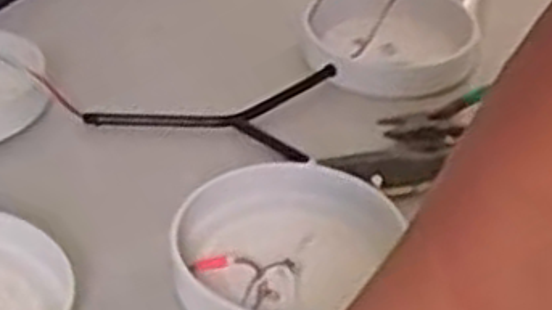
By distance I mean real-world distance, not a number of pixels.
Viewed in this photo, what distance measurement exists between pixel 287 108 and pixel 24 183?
0.215 m

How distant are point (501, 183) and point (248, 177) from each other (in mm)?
392

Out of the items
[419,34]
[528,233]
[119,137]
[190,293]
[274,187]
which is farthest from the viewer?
[419,34]

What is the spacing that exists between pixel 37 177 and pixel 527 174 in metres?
0.524

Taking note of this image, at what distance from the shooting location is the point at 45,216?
795mm

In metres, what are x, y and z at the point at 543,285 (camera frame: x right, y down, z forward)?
(0.083, 0.040, 0.347)

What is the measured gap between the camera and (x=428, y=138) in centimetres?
83.4

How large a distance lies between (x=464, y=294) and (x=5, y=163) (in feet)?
1.681

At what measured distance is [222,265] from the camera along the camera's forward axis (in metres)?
0.688

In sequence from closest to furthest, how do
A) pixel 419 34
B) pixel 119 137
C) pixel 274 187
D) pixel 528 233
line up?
pixel 528 233
pixel 274 187
pixel 119 137
pixel 419 34

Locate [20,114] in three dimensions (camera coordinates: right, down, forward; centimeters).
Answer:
(-19.0, -3.0, 80.8)

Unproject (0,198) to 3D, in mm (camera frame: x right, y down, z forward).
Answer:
(-199, 32, 789)

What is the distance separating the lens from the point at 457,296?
14.01 inches

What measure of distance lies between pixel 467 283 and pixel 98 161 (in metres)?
0.506

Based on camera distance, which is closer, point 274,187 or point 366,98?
point 274,187

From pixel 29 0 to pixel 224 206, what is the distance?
40.5 centimetres

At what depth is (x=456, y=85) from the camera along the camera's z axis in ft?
2.989

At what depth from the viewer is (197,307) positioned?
0.653 m

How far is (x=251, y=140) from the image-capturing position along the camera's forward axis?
849mm

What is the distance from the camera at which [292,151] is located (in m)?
0.853

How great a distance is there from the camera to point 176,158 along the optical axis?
32.92 inches

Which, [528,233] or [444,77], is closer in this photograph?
[528,233]

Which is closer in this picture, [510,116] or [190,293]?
[510,116]
